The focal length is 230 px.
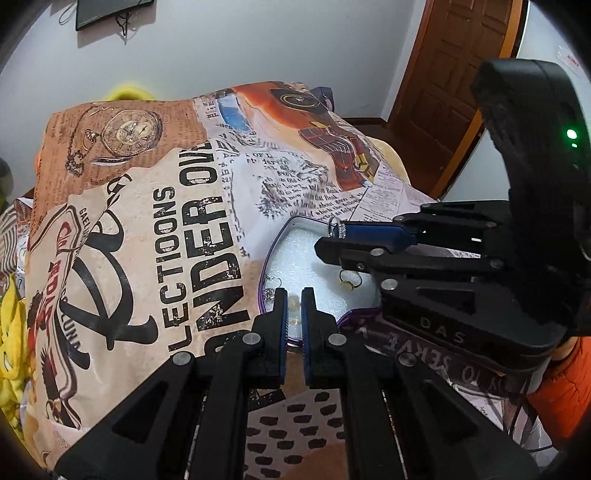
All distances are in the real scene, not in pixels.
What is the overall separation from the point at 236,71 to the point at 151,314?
1.333 metres

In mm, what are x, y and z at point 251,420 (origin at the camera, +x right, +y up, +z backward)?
(-28, -117, -109)

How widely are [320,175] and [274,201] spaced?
8.0cm

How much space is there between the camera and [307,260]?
176 mm

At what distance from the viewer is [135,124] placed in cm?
31.9

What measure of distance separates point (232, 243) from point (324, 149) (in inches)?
9.07

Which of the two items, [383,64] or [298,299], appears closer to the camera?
[298,299]

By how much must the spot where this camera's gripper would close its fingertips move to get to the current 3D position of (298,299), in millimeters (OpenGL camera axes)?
(2, -8, -24)

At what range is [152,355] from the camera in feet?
0.397

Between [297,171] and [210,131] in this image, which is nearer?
[297,171]

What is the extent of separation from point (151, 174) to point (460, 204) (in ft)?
0.945

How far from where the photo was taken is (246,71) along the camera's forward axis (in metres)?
1.023

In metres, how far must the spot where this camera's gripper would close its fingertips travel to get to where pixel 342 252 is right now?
0.038

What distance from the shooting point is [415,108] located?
152.1 cm

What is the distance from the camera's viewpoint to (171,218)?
18.7 centimetres

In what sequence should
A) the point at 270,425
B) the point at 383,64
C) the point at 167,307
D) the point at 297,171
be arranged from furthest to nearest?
the point at 383,64 > the point at 297,171 > the point at 167,307 > the point at 270,425

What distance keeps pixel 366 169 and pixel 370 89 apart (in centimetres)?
177.4

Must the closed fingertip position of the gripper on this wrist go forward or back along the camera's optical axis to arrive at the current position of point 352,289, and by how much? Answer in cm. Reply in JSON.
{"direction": "forward", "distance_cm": 2.9}

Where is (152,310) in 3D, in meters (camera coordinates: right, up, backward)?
(-0.111, -0.056, -0.144)

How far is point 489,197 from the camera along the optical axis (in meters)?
0.814

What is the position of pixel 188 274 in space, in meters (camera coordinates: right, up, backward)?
(-0.086, -0.029, -0.167)

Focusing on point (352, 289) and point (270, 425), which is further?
point (352, 289)

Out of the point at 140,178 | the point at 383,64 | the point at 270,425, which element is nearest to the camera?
the point at 270,425

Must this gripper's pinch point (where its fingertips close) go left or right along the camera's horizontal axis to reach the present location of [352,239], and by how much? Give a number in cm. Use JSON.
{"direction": "right", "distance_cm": 3.4}

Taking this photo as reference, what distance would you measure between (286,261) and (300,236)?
27 mm

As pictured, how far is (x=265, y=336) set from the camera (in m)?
0.084

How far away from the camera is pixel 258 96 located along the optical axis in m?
0.503
